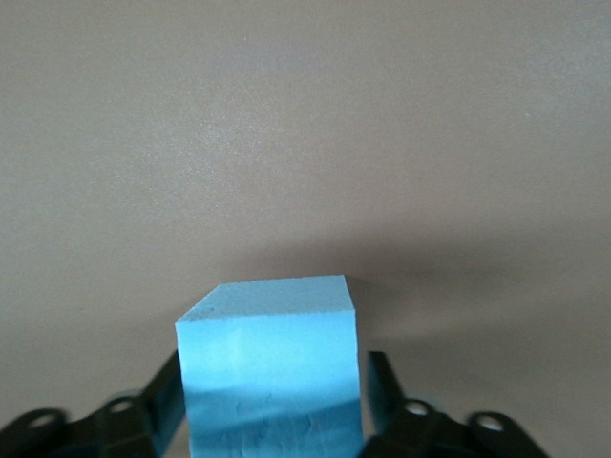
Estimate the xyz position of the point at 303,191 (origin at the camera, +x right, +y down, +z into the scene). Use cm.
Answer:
(-0.2, -1.9, 17.5)

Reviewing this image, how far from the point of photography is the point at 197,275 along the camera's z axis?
0.585ft

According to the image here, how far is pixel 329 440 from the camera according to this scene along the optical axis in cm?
11.5

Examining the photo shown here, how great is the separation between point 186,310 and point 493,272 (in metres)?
0.149

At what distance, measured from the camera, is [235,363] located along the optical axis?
0.374ft

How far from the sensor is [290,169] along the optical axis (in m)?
0.174

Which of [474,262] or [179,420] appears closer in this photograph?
[179,420]

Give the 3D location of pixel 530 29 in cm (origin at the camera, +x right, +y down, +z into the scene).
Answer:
(10.2, -9.2, 16.8)

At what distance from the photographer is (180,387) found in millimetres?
137

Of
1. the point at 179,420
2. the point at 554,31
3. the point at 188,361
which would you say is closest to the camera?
the point at 188,361

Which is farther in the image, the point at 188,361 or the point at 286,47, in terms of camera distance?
the point at 286,47

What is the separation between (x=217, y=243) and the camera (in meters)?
0.177

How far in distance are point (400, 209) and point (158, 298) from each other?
124mm

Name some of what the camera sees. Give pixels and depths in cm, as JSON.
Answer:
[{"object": "blue block", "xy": [270, 367], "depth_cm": 11.4}]

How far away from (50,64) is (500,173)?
0.218 meters

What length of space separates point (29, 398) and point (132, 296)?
0.075 m

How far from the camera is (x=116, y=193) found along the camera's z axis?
17.5 centimetres

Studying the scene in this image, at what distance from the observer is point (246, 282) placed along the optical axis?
171 millimetres
